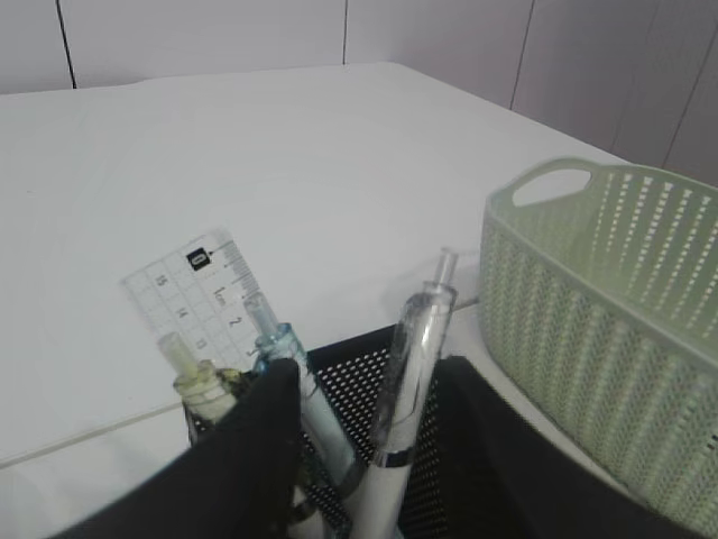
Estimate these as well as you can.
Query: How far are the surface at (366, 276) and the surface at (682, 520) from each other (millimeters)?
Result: My estimate is 224 mm.
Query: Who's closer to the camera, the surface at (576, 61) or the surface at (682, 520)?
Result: The closer one is the surface at (682, 520).
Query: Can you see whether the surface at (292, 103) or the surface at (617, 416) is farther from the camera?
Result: The surface at (292, 103) sits farther back.
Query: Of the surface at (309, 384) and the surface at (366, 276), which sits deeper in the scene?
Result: Looks like the surface at (366, 276).
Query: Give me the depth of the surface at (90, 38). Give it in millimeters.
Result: 716 mm, roughly.
